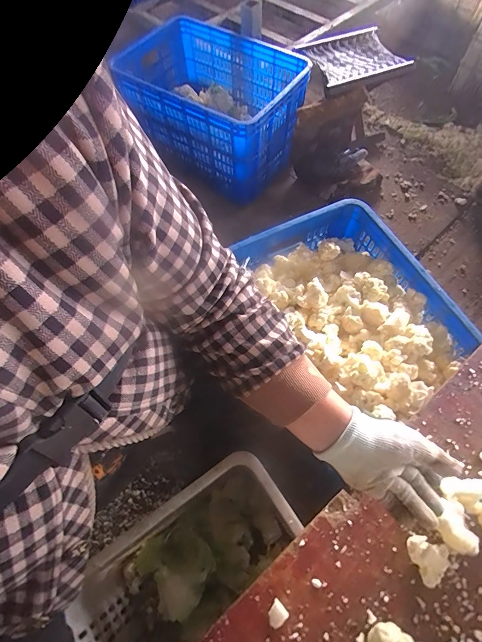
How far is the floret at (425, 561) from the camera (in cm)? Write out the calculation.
Endpoints: (425, 536), (426, 587)
Physical span ≈ 5.8 cm
Span in the image = √((426 − 425)² + (587 − 536)²) = 51 px
Focal length ≈ 330 px
Distance = focal length × physical span ÷ span in the image = 330 × 5.8 ÷ 51 = 37.5 cm
